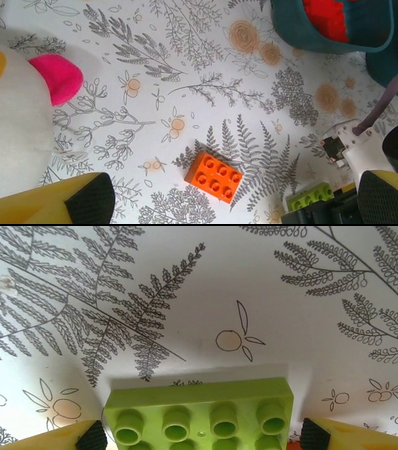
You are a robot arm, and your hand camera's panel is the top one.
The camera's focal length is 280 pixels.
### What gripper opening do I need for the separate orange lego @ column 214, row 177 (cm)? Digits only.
3.3

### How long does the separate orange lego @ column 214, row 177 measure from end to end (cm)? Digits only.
5.1

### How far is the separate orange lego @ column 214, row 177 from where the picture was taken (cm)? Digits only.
27.2

